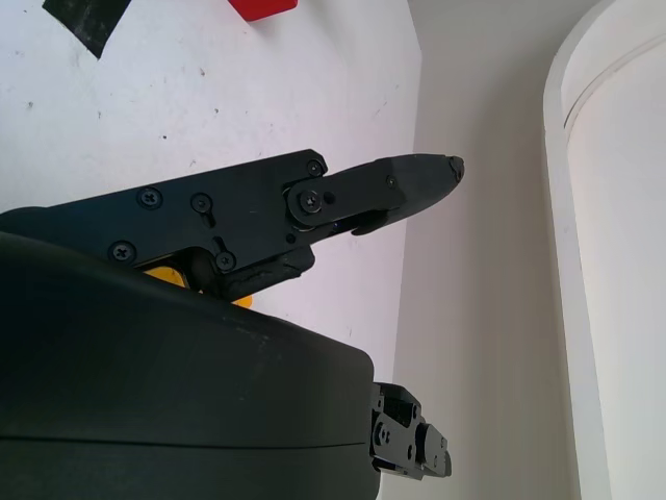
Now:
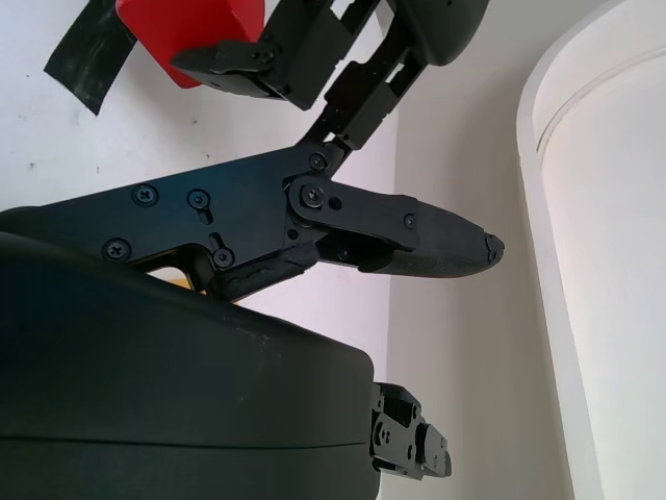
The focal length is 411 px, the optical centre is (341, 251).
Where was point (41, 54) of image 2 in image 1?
out of view
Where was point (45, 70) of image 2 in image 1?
[44, 6]
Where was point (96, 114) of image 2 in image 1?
[98, 57]
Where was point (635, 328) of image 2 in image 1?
[656, 313]
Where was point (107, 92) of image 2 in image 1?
[111, 33]
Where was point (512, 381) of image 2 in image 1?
[523, 362]
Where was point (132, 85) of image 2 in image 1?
[137, 28]
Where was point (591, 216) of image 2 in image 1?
[617, 196]
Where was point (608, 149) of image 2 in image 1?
[640, 126]
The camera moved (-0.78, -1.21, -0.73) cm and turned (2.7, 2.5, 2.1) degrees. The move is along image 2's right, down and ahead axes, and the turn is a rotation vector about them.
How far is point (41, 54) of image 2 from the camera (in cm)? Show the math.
Same point in image 1: out of view, so can't triangulate
Depth ≈ 18.5 cm
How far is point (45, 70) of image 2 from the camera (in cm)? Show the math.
Same point in image 1: (44, 6)
Lens distortion: small
With the camera's turn undone = (44, 6) rotated by (-2.7, -2.5, -2.1) degrees = (16, 35)
Parallax in y = 35 - 70 = -35 px
Pixels from centre = 35 - 251 = -216 px
Depth = (focal length · move down - pixels from centre · move ahead) / parallax = (411 · (-1.21) - (-216) · (-0.73)) / (-35) = (-497.31 - 157.68) / (-35) = -654.99 / (-35) = 18.7 cm
